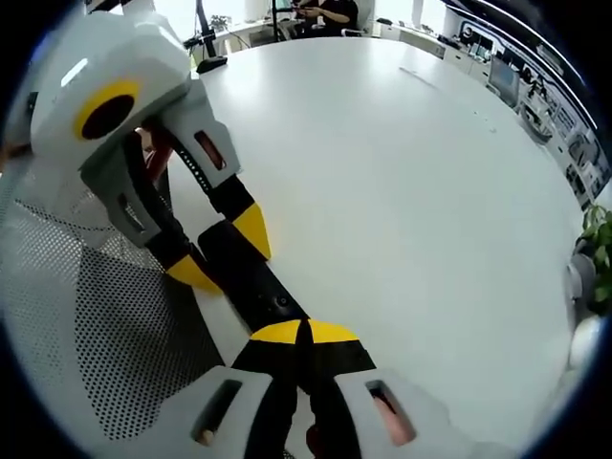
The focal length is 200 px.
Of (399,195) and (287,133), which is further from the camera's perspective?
(287,133)

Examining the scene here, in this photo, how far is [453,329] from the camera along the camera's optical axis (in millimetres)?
122

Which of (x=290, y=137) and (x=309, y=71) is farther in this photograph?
(x=309, y=71)

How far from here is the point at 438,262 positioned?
0.494ft

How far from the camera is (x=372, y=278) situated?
0.150m

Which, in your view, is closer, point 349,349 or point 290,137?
point 349,349

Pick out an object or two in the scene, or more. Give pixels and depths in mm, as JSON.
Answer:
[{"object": "remote", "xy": [250, 277], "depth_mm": 138}]

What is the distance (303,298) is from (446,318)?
0.410 feet

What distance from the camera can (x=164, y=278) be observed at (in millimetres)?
146

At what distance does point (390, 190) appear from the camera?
18.6 cm

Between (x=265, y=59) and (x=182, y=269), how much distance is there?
1.912ft

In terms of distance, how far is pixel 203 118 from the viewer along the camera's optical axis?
74mm

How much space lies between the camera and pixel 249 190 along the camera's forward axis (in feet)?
0.635

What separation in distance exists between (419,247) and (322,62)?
477 millimetres

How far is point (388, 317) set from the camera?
0.443 feet

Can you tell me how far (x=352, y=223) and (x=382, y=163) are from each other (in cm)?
8.7

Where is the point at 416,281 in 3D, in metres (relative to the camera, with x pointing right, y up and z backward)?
(0.094, -0.043, -0.146)

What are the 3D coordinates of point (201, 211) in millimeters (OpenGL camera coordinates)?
(-103, 18, -183)
